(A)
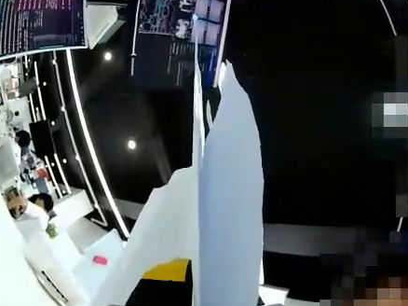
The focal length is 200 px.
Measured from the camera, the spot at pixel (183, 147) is 9.1 feet away.
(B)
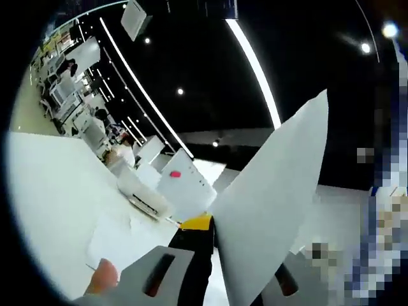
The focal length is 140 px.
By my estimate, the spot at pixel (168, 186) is 4.0 feet from the camera.
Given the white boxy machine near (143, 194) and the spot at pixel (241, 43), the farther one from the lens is the spot at pixel (241, 43).
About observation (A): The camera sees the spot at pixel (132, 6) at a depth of 1.2 feet.
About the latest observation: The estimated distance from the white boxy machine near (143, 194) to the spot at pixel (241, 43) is 6.1 feet.
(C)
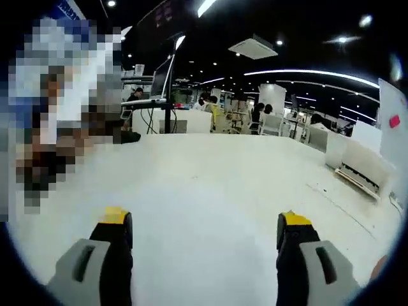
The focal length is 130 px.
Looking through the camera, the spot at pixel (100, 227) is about 0.2 feet away.
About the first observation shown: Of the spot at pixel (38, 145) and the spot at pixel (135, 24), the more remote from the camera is the spot at pixel (38, 145).
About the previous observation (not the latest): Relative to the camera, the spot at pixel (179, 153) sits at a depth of 4.2 feet.
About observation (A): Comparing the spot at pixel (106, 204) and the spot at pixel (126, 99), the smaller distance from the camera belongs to the spot at pixel (126, 99).
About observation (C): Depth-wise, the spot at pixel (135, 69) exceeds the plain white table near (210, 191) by 10.7 feet.
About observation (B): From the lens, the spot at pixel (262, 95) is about 6.7 feet away.
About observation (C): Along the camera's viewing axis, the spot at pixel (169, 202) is 0.6 feet out.
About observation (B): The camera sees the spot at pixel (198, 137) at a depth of 12.9 feet.
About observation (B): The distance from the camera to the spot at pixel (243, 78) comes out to 6.5 feet.
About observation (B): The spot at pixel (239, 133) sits 9.6 feet from the camera.
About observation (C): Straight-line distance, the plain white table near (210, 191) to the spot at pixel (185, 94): 18.2 feet.
